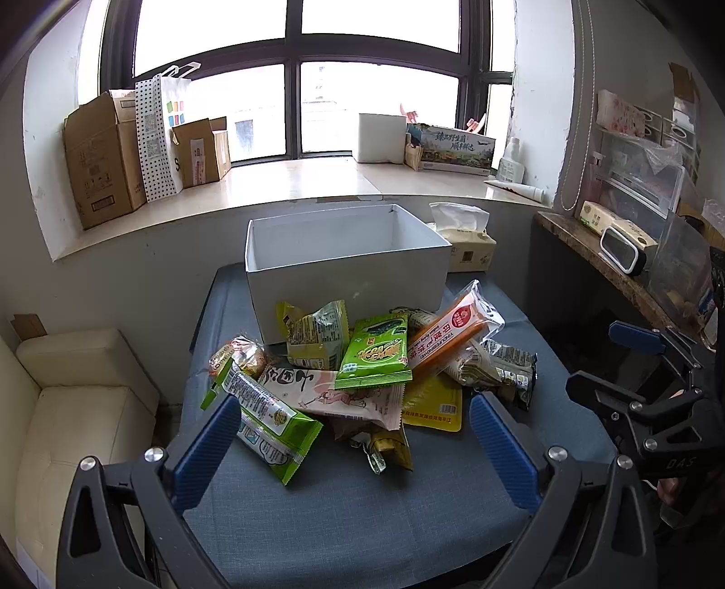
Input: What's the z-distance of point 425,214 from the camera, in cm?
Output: 60.6 cm from the camera.
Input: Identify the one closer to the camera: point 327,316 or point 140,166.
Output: Looks like point 327,316.
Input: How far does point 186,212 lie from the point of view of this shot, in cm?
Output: 50.2 cm from the camera.
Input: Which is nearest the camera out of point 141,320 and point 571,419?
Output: Point 571,419 is nearer the lens.
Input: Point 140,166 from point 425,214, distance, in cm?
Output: My estimate is 83.0 cm.
